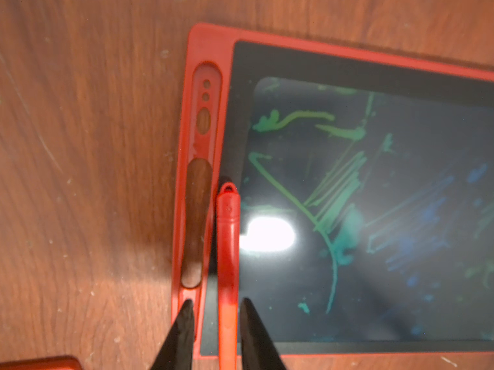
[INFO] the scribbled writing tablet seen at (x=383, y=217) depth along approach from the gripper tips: 1.9 cm.
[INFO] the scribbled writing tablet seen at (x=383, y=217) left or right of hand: Right.
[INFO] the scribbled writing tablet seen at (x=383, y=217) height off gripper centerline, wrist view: Up 3.0 cm.
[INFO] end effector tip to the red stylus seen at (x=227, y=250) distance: 2.6 cm.
